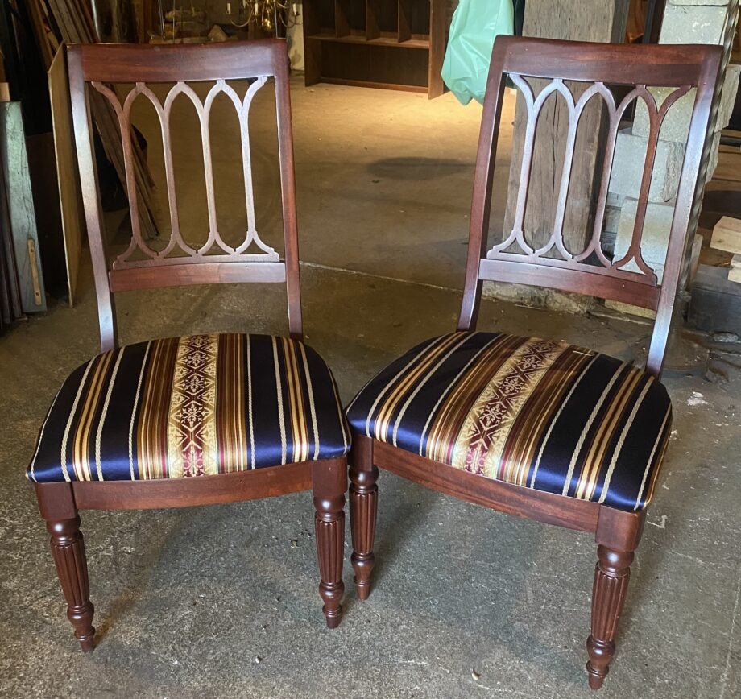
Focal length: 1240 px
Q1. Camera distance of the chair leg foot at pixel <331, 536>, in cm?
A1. approx. 196.3cm

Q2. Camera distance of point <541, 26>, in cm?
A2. approx. 282.8cm

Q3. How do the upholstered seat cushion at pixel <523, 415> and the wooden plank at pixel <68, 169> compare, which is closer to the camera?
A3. the upholstered seat cushion

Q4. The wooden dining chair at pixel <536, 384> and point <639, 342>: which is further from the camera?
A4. point <639, 342>

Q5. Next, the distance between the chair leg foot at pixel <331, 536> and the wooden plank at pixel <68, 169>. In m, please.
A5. approx. 1.556m

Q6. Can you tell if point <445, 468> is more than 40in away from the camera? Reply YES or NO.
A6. YES

